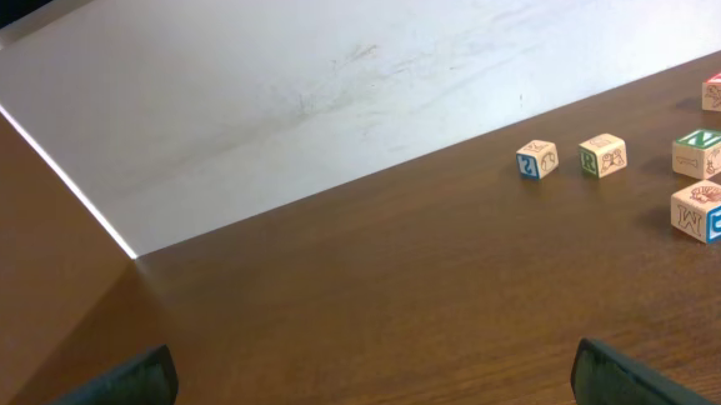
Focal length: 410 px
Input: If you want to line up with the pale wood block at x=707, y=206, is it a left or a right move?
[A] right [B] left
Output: [A]
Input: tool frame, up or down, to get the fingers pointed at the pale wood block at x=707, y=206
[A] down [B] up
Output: [A]
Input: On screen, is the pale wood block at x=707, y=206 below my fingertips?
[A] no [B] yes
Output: [A]
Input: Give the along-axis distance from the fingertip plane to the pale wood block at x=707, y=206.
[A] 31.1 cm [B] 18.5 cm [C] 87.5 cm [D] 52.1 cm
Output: [B]
